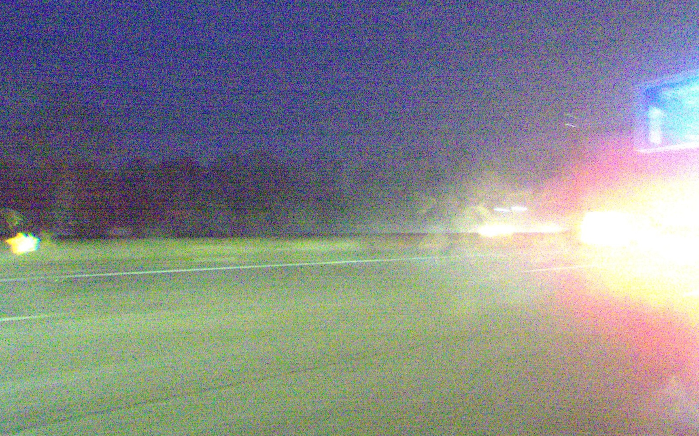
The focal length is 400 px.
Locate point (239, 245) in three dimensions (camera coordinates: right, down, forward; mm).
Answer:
(-3363, 822, 12096)

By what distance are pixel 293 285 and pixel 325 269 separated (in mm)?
2452

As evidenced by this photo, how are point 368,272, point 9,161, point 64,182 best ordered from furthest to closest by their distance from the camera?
1. point 64,182
2. point 9,161
3. point 368,272

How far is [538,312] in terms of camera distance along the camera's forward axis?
6315 mm

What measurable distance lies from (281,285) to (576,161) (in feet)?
77.5

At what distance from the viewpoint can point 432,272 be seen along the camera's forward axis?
33.5 feet

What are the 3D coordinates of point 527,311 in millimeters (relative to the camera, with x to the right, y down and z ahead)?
(2871, 1456, 6493)

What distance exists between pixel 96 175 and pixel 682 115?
39.9 metres

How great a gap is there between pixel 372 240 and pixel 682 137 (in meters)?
17.2

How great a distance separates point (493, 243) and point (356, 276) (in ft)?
37.3

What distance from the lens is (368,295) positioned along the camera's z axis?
7321mm

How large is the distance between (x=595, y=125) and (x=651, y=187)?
4662 millimetres

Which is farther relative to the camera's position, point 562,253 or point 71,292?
point 562,253

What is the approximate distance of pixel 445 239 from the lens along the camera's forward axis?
1704 cm

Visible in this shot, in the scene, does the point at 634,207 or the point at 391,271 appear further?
the point at 634,207

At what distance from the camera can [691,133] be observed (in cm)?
1992

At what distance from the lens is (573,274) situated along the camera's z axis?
10.7 meters

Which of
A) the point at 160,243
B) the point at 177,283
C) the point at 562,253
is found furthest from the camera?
the point at 562,253

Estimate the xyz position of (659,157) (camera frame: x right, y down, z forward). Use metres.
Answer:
(16.20, -3.02, 21.18)

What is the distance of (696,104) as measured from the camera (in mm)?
19824

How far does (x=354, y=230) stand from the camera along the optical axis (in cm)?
1465

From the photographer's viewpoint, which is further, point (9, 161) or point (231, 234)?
point (9, 161)

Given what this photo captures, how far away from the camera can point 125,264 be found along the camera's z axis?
10.2 meters
